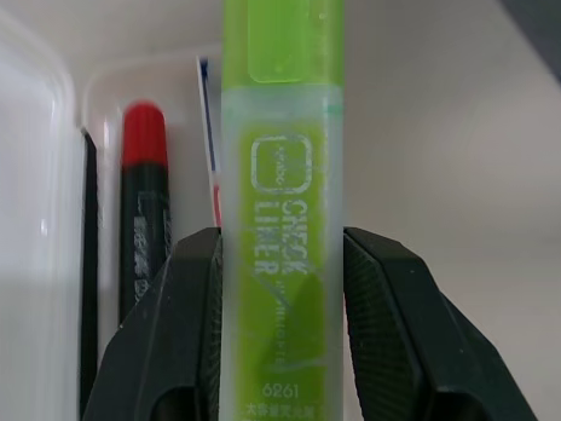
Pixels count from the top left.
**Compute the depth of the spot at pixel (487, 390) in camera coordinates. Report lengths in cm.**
6.2

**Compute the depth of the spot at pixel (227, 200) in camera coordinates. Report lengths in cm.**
9.8

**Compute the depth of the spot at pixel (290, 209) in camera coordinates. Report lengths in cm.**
9.5

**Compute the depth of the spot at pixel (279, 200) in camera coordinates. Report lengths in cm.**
9.5

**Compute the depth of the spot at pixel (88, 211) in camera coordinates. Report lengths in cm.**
17.1

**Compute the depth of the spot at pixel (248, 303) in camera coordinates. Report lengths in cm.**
9.5

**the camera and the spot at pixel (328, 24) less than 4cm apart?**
Nope.

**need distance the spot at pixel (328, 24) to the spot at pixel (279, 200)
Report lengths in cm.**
3.8

